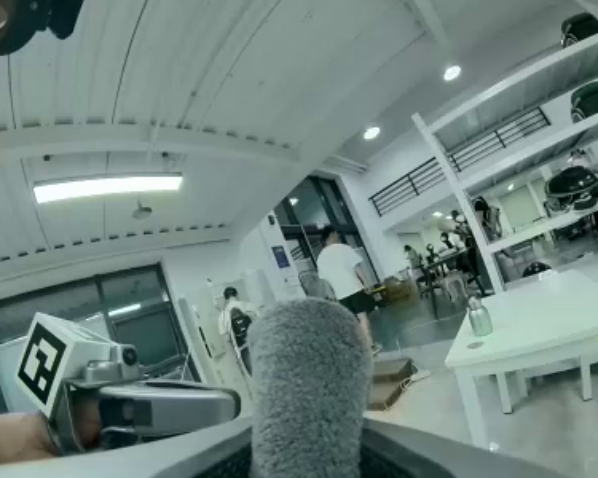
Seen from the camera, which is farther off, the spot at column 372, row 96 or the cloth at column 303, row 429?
the spot at column 372, row 96
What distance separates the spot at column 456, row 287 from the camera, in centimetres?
approximately 332 centimetres
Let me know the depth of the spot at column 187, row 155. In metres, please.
approximately 2.32 metres
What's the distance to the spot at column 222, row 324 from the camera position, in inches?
approximately 106 inches
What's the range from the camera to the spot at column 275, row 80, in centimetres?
approximately 195 centimetres
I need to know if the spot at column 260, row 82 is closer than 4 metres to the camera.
yep
